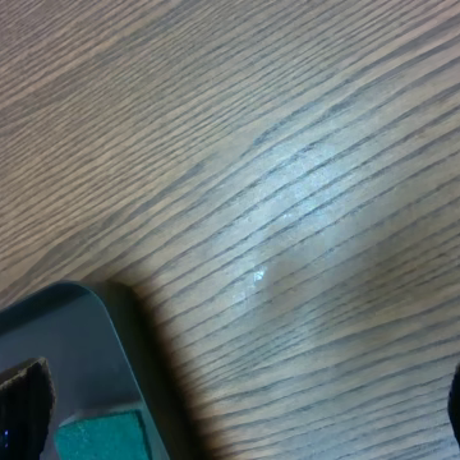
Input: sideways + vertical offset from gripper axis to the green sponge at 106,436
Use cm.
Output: Go 8.5 cm left and 14.3 cm down.
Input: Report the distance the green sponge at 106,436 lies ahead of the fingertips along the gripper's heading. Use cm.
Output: About 9.9 cm.
